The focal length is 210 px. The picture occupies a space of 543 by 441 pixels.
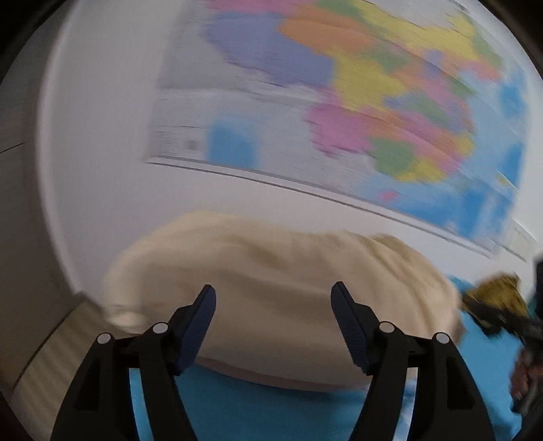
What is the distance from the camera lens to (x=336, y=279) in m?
0.240

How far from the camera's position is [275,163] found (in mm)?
362

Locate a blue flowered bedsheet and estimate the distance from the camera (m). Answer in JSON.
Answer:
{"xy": [272, 414], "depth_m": 0.174}

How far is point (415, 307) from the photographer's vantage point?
20.6 centimetres

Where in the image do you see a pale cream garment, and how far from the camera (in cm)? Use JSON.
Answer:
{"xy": [278, 285], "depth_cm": 23.3}

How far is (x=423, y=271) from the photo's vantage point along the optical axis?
9.50 inches

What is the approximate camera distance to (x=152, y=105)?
340 mm

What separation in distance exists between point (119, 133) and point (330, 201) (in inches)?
21.34

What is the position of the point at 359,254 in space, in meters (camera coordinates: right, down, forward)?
(0.127, 0.030, 0.282)

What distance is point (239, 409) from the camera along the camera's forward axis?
6.85 inches

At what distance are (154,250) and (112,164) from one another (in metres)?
0.405

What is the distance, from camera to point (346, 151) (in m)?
0.324

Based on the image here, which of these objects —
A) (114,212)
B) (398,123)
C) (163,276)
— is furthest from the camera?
(114,212)

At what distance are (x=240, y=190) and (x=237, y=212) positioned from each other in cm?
4.9

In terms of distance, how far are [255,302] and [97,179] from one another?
64.8cm

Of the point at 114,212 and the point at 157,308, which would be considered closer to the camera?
the point at 157,308

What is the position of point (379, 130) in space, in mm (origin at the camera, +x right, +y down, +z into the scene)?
(184, -178, 291)

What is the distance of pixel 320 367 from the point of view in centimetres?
17.4

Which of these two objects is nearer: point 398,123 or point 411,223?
point 398,123
